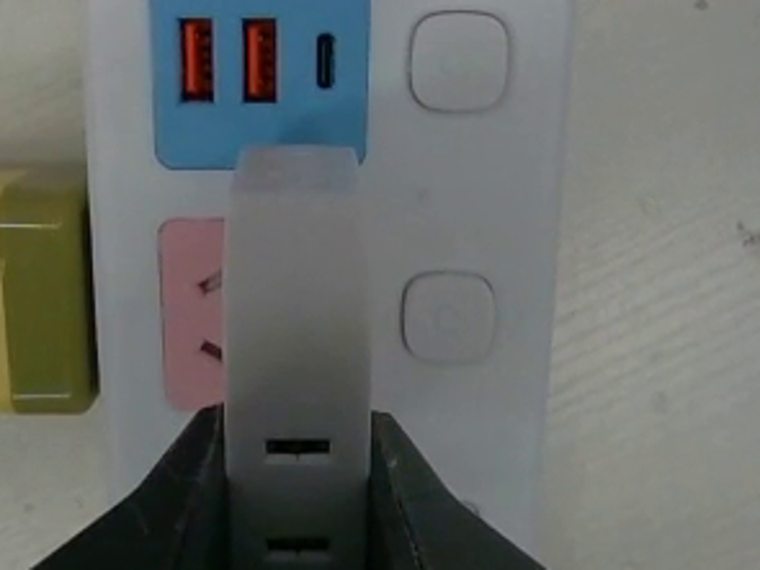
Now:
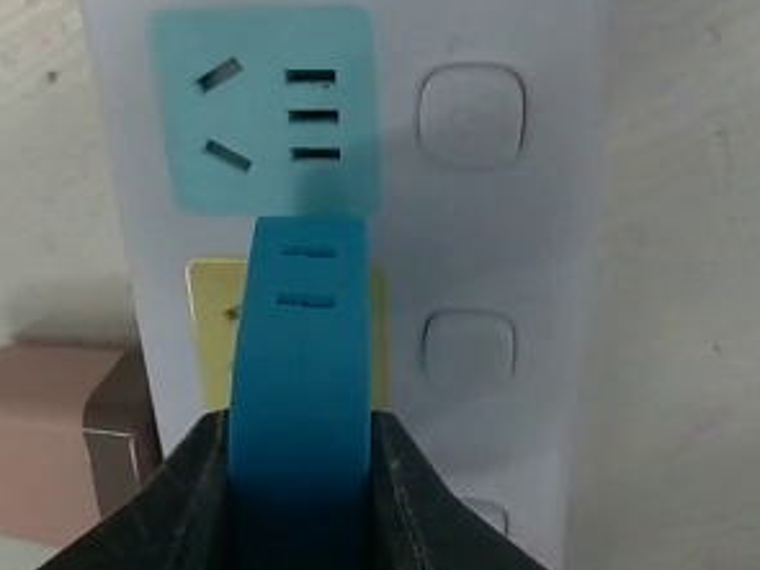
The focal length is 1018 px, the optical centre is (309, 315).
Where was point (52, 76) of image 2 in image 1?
out of view
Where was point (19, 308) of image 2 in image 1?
out of view
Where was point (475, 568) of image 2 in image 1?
on the gripper
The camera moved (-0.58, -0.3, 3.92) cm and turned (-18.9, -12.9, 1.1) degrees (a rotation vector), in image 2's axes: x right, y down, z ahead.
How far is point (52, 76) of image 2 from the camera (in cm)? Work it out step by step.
In image 1: out of view, so can't triangulate
Depth: about 19.2 cm
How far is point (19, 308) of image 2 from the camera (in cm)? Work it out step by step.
In image 1: out of view, so can't triangulate
Depth: about 22.4 cm
